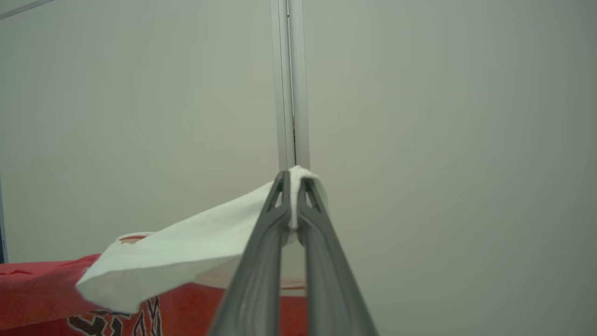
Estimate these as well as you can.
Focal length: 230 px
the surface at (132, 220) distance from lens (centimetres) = 59.2
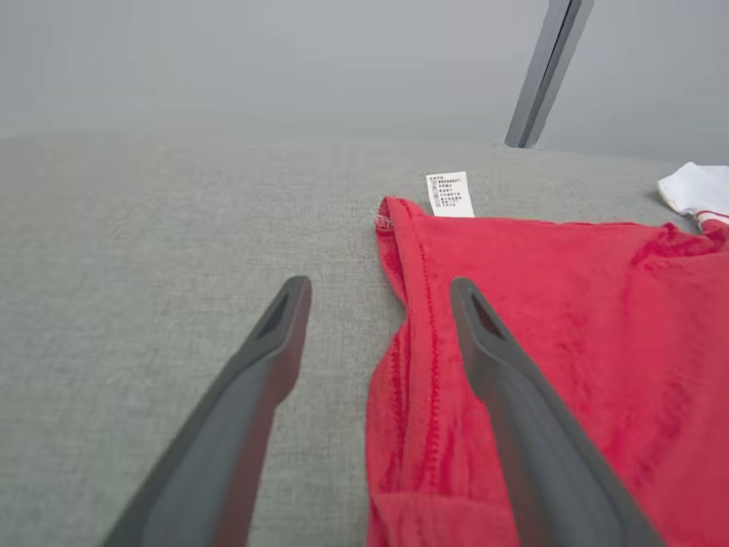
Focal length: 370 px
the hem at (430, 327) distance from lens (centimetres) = 15.5
